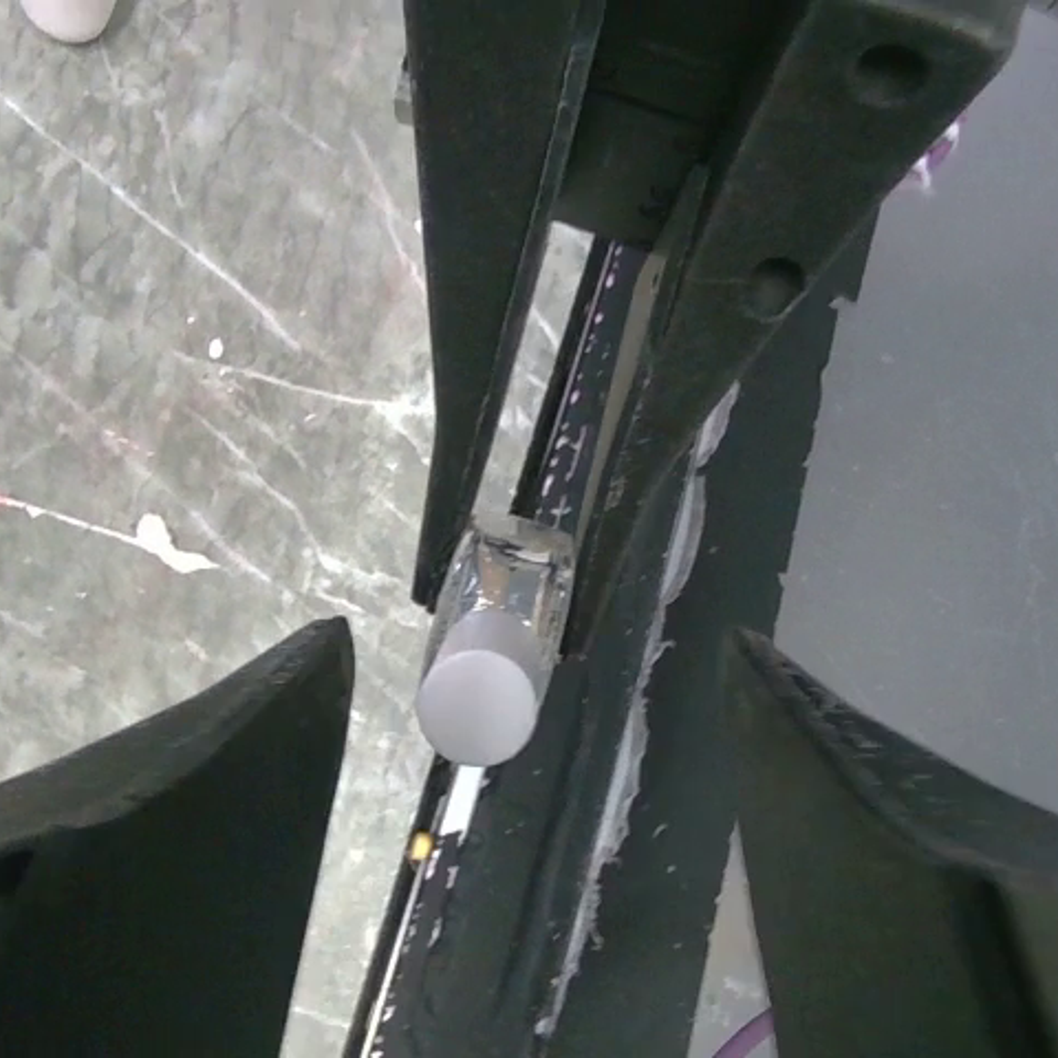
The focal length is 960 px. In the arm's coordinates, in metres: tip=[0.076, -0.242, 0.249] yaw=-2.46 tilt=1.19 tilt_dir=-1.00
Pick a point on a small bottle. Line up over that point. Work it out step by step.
Small bottle: at (492, 651)
Going straight down, the gripper lands at: (398, 747)
Offset right in the image ≈ -0.009 m, after correcting for the viewing angle (in raw pixels, the point is right of the landing spot)
Offset up in the image ≈ -0.003 m
Image right, in the arm's axes = (cos(yaw), sin(yaw)) = (cos(-2.46), sin(-2.46)) = (-0.777, -0.630)
Image up, in the arm's axes = (-sin(yaw), cos(yaw)) = (0.630, -0.777)
Move = offset right · image right + offset up · image up = -0.009 · (-0.777, -0.630) + (-0.003) · (0.630, -0.777) = (0.005, 0.008) m
Goal = tip + move = (0.076, -0.242) + (0.005, 0.008) = (0.081, -0.234) m
Length of the move = √(0.005² + 0.008²) = 0.009 m
Lined up already (within 0.02 m)? 0.009 < 0.02, so yes
